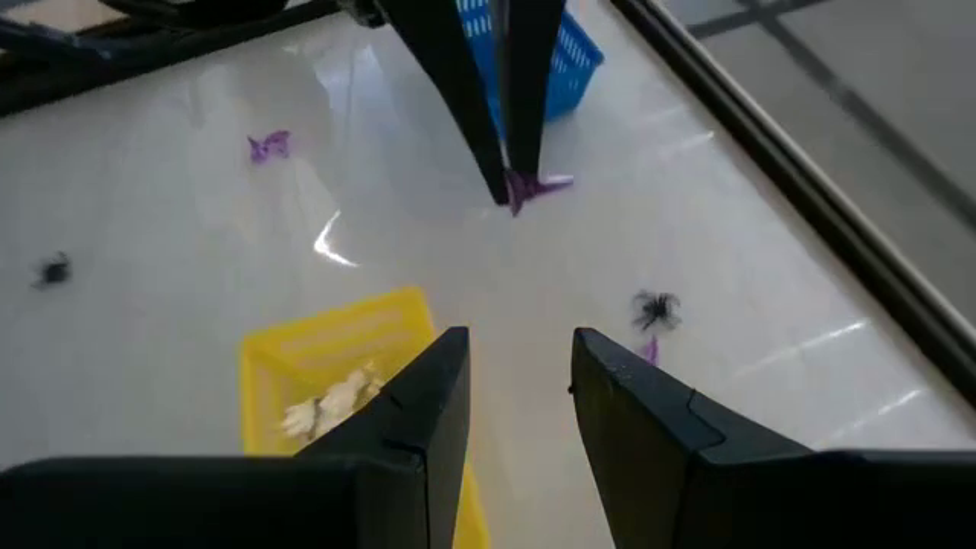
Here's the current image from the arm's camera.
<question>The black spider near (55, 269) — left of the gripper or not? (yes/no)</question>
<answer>Yes</answer>
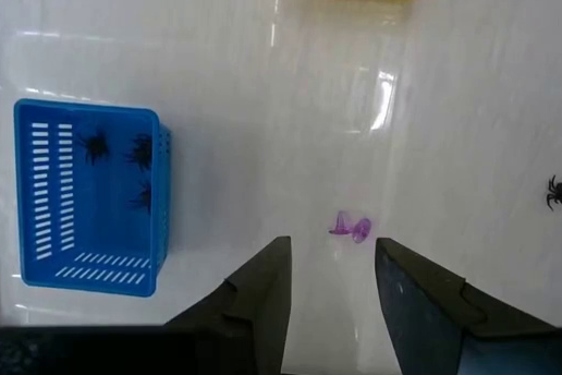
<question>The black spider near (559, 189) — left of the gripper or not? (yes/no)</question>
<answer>No</answer>
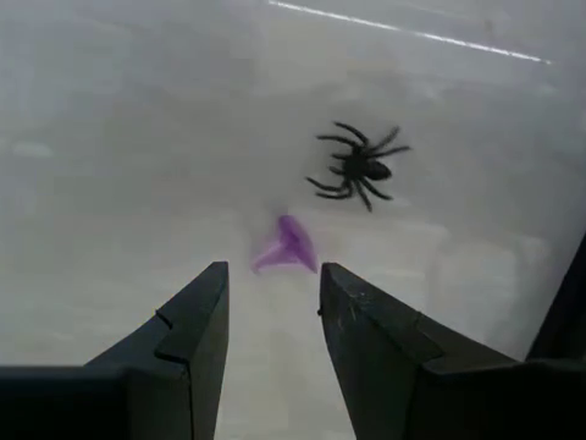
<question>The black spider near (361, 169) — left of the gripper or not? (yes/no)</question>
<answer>No</answer>
